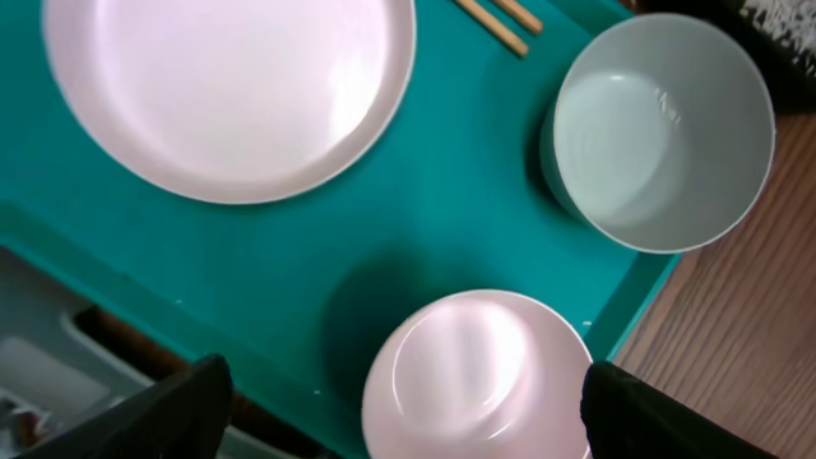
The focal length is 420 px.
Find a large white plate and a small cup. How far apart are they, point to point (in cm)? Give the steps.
Large white plate: at (233, 94), depth ≈ 23.3 cm
Small cup: at (658, 131), depth ≈ 25.3 cm
Gap across the image ≈ 25.3 cm
Depth gap = 25.3 - 23.3 = 2.0 cm
Straight-line distance = √(gap across the image² + depth gap²) = √(25.3² + 2.0²) = 25.4 cm
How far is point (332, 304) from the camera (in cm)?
24.3
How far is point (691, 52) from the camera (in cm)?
22.0
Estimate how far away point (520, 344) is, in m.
0.25
